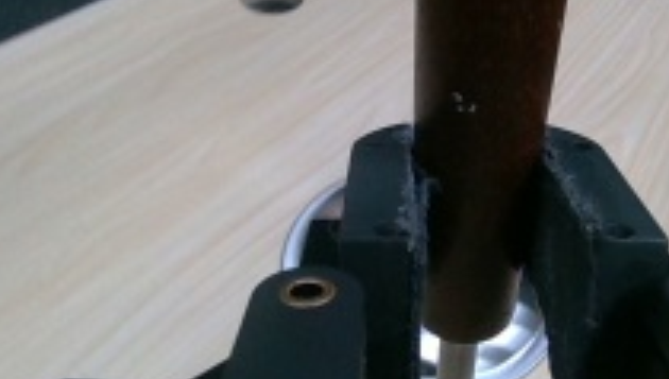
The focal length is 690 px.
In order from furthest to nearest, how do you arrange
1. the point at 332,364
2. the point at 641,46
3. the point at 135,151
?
1. the point at 641,46
2. the point at 135,151
3. the point at 332,364

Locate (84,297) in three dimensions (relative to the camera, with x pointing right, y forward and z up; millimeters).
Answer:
(-117, 348, -51)

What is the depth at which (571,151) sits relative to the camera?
0.304 feet

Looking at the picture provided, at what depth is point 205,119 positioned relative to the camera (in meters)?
0.44

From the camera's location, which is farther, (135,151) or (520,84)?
(135,151)

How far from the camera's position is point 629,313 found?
0.07 meters

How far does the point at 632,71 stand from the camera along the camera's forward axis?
49.7cm

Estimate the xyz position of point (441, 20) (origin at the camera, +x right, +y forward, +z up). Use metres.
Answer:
(0.013, 0.080, 0.020)

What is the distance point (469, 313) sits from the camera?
0.11m

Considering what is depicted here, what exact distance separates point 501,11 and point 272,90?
390 mm

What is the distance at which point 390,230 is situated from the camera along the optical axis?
7.6cm

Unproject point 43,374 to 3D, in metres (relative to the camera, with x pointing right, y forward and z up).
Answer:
(-0.125, 0.321, -0.079)

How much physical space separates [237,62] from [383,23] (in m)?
0.12

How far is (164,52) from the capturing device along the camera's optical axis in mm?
482

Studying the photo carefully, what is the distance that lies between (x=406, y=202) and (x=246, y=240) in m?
0.30

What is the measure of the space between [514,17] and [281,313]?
0.04 meters

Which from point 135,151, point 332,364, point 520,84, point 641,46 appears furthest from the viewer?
point 641,46

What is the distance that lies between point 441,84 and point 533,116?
0.043 ft

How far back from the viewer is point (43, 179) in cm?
39.8

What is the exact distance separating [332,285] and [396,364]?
14 mm

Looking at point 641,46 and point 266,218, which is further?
point 641,46

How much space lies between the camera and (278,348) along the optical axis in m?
0.06

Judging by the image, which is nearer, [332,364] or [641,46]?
[332,364]
